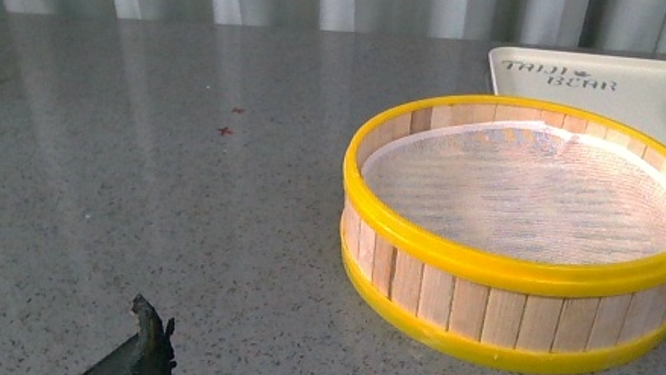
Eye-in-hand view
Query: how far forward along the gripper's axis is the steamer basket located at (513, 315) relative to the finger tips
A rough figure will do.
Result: 0.15 m
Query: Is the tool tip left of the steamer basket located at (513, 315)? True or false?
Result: true
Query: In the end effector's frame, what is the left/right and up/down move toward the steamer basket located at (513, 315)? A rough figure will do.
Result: 0.06 m right and 0.12 m down
